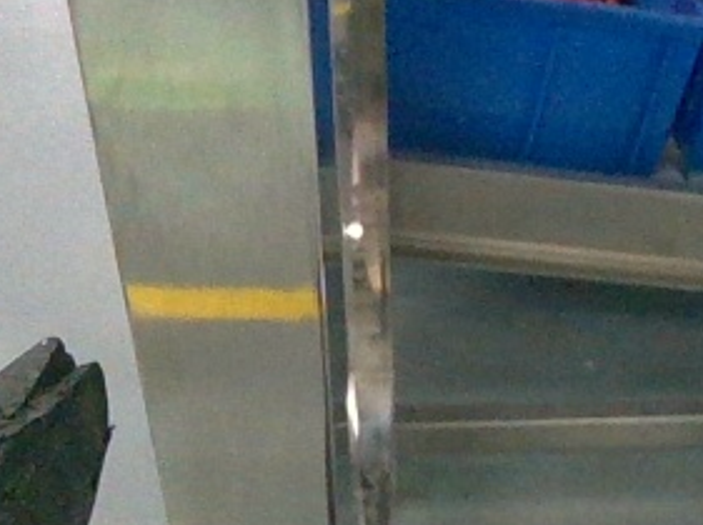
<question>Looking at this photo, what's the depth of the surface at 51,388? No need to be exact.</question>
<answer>9 cm</answer>
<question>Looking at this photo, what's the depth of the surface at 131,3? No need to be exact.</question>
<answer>16 cm</answer>
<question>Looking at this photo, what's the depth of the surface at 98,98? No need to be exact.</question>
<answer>17 cm</answer>
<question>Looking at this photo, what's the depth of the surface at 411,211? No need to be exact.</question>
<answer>90 cm</answer>
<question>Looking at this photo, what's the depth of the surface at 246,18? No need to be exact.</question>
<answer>16 cm</answer>
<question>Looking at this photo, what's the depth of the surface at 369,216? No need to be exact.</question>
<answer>73 cm</answer>
